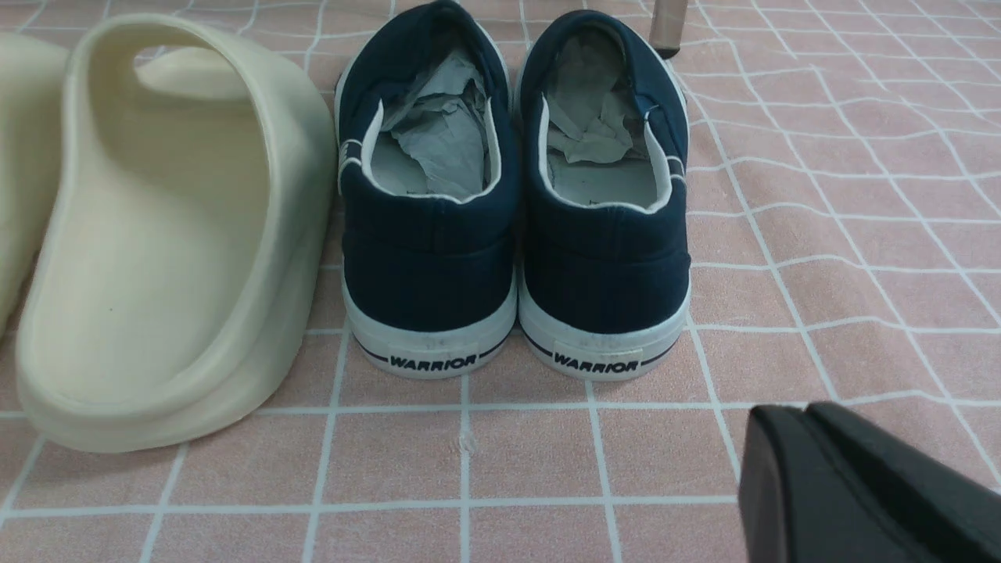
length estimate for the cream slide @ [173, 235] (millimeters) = 166
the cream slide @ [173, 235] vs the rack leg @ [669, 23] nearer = cream slide
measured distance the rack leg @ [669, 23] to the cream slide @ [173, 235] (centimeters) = 36
